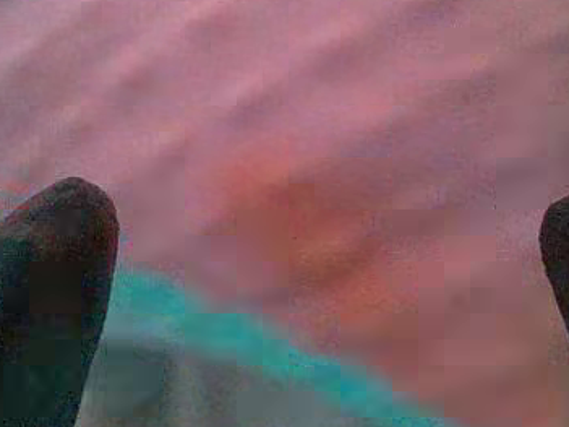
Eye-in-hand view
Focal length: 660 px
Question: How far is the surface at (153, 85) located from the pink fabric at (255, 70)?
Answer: 2.3cm.

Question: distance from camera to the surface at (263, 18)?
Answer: 13.5cm.

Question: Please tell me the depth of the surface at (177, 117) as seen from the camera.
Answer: 14.0cm.

